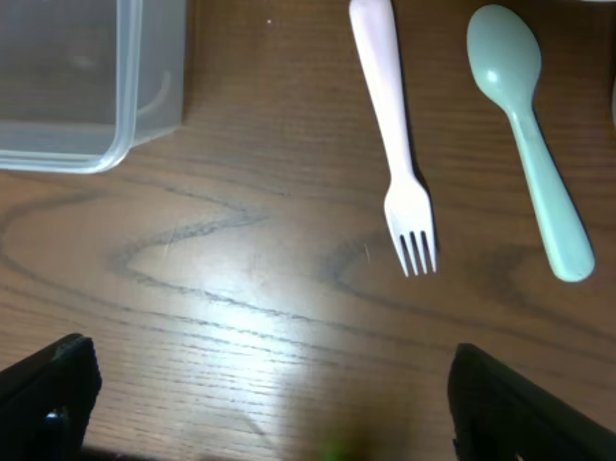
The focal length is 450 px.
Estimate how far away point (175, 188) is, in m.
0.278
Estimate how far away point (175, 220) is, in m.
0.284
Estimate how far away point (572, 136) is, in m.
0.237
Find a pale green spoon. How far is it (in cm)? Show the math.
Location: (504, 45)
Endpoints: (491, 6), (563, 280)
Apparent size = √((563 − 491)² + (280 − 6)²) = 283 px
Actual size ≈ 15.6 cm
Distance from the camera = focal length × actual size / apparent size = 450 × 15.6 / 283 = 24.8 cm
